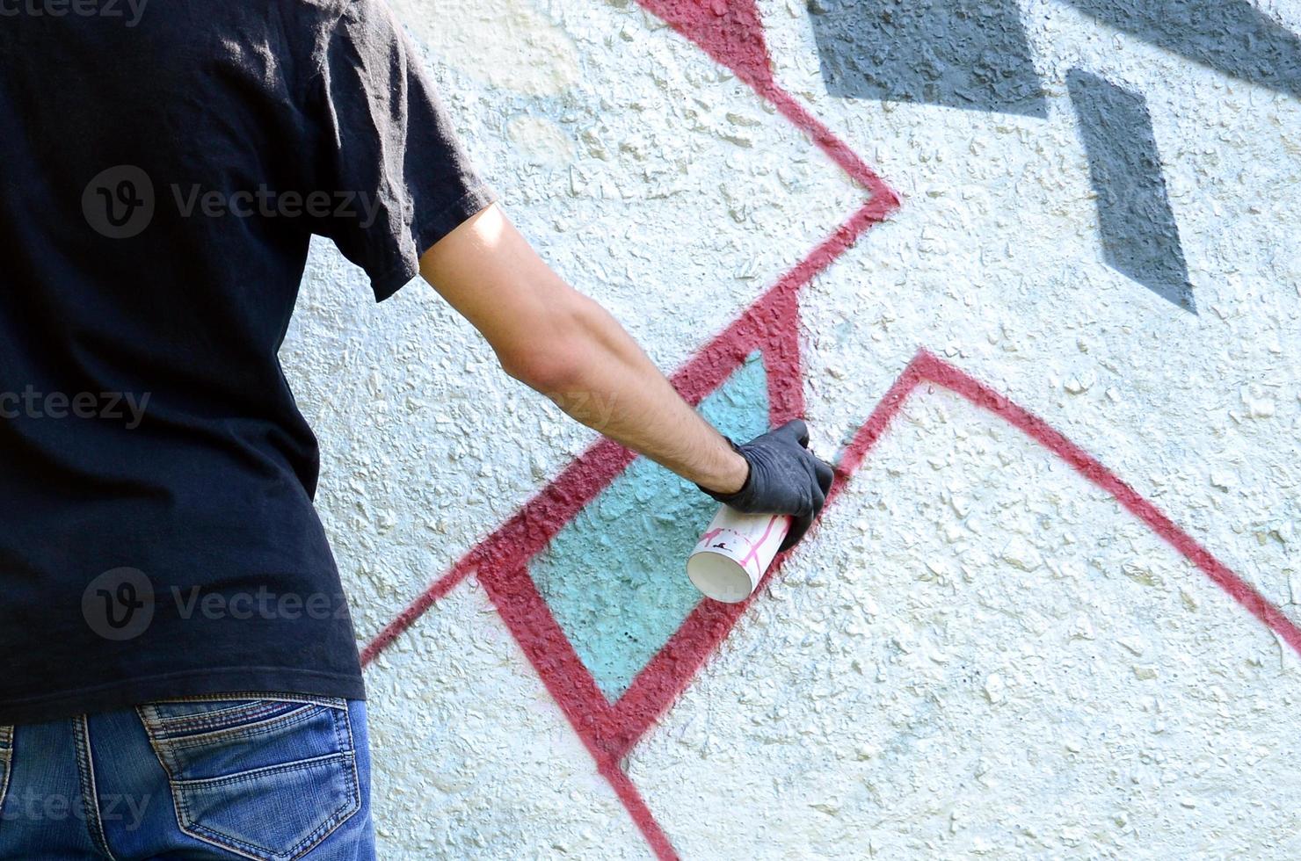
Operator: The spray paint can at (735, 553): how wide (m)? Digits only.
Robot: 0.068
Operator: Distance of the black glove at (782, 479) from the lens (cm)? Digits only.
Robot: 146.4
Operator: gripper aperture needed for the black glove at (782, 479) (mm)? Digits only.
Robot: 104
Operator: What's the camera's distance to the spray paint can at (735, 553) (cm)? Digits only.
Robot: 148.2
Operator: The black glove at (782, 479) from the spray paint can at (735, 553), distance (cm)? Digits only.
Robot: 8.0
